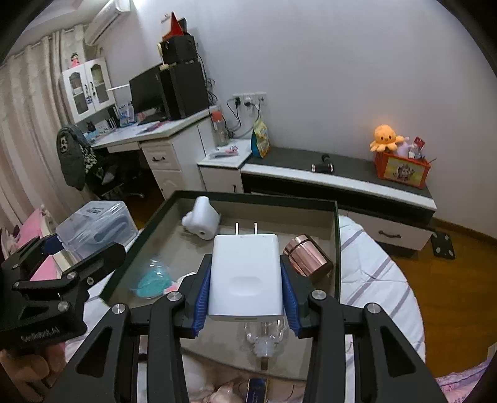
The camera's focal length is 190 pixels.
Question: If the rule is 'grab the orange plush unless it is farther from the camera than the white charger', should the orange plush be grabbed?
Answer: no

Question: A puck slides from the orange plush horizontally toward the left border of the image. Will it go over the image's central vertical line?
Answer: yes

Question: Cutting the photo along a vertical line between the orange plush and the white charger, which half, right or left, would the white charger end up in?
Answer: left

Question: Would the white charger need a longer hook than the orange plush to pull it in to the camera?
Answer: no

